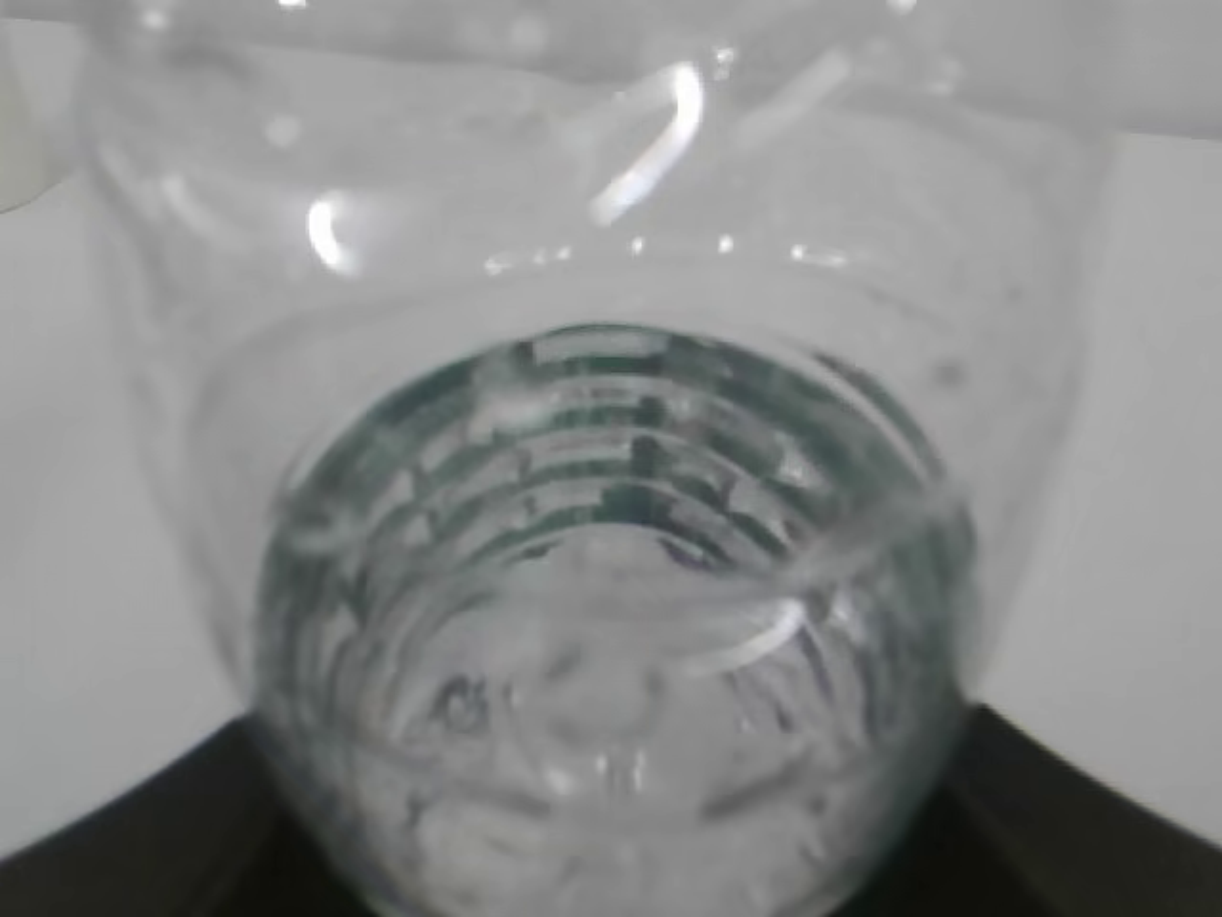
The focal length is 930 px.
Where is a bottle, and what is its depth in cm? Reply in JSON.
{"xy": [594, 289], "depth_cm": 35.2}
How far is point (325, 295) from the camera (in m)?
0.350
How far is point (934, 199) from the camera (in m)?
0.383
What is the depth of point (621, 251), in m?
0.369
